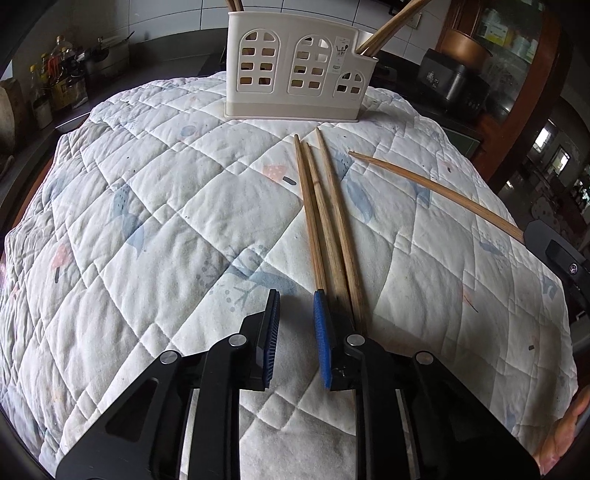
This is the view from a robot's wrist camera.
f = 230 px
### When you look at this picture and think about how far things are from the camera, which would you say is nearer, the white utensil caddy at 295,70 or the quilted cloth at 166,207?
The quilted cloth.

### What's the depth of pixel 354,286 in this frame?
About 143mm.

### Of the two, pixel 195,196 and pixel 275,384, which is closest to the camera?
Pixel 275,384.

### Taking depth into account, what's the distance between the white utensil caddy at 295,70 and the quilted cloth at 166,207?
About 210mm.

